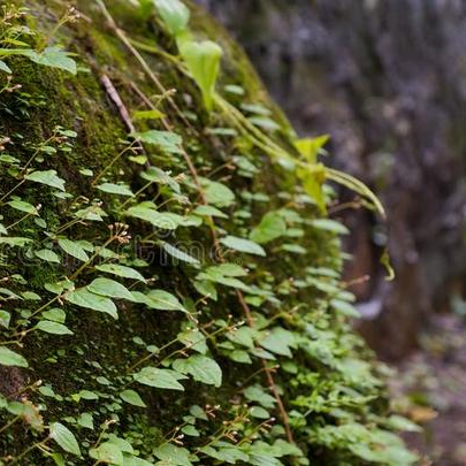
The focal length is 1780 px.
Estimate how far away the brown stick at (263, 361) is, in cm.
87.8
